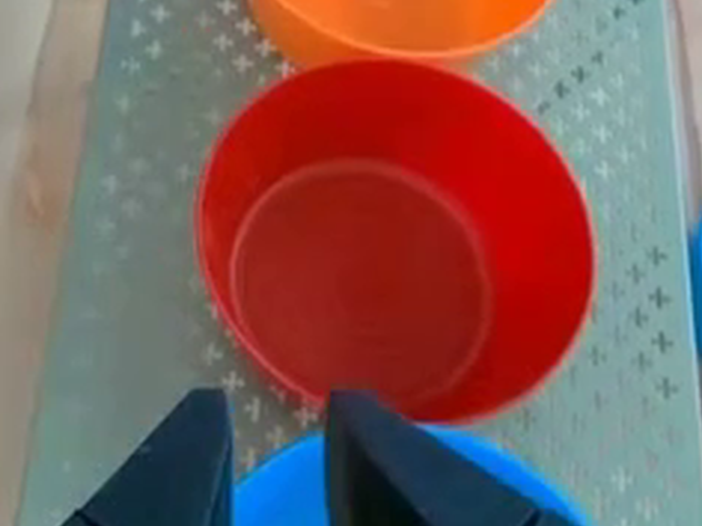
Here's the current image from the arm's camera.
Which lies at a shorter distance from the camera: the point at x=498, y=188 or the point at x=272, y=479? Answer in a sentence. -> Comparing how far the point at x=498, y=188 and the point at x=272, y=479 are from the camera, the nearer is the point at x=272, y=479.
From where this photo was taken, how far away is the point at x=507, y=209? Answer in a sentence. -> Along the camera's viewing axis, the point at x=507, y=209 is 12.9 inches out.
which one closer to camera, the point at x=123, y=31 or the point at x=10, y=447? Answer in a sentence. -> Out of the point at x=123, y=31 and the point at x=10, y=447, closest to the camera is the point at x=123, y=31.
Work out which of the point at x=266, y=384 and the point at x=182, y=435 is closer to the camera. Answer in a sentence. -> Of the point at x=266, y=384 and the point at x=182, y=435, the shallower in depth is the point at x=182, y=435.
For the log: distance between the point at x=182, y=435 and the point at x=10, y=447? Answer in a sentence. -> The distance from the point at x=182, y=435 to the point at x=10, y=447 is 13.9 inches.
